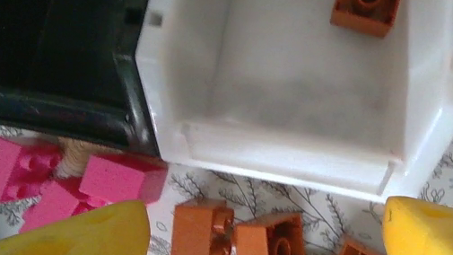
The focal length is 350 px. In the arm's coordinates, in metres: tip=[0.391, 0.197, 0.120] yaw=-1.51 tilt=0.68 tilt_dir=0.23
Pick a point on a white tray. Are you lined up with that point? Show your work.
White tray: pixel (286, 92)
Where the gripper would land if it went straight down: (290, 190)
Gap right in the picture ≈ 0.000 m
Gap up in the picture ≈ 0.055 m
Picture right, in the arm's axes = (cos(yaw), sin(yaw)) = (cos(-1.51), sin(-1.51)) = (0.061, -0.998)
Picture up, in the arm's axes = (-sin(yaw), cos(yaw)) = (0.998, 0.061)
Move = gap right × picture right + gap up × picture up = 0.000 × (0.061, -0.998) + 0.055 × (0.998, 0.061) = (0.055, 0.003) m
Target = tip + move = (0.391, 0.197) + (0.055, 0.003) = (0.446, 0.200) m
Distance to move = √(0.055² + 0.003²) = 0.055 m
Lined up (within 0.02 m)? 0.055 ≥ 0.02, so no
